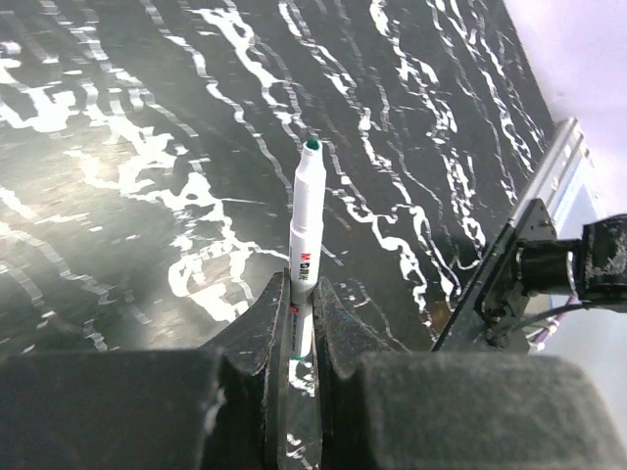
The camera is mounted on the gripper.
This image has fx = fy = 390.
Distance between point (x=36, y=17) and point (x=604, y=139) please
Give it in cm. A rough figure will do. Leave out the unit.
=> 70
distance camera point (x=514, y=215)
Give it in cm. A rough figure will do. Leave out the unit.
=> 46
which of point (x=280, y=27) and point (x=331, y=311) does the camera see from farther away
=> point (x=280, y=27)
I want to know how far point (x=116, y=231) is from the camera. Give it in cm. A rough figure will do. Leave out the unit.
=> 21
Under 15 cm from the camera, point (x=36, y=17)? Yes or no?
=> no
